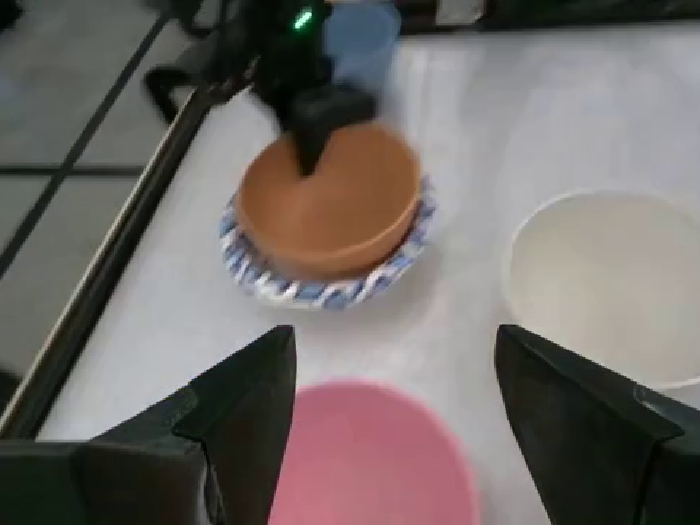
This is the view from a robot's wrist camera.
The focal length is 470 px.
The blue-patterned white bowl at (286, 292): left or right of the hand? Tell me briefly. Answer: Hmm, left.
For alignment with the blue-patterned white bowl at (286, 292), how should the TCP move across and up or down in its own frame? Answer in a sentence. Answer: It's 6.1 cm to the left and 9.1 cm down in the gripper's frame.
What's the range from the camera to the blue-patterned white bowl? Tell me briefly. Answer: Approximately 37.2 cm.
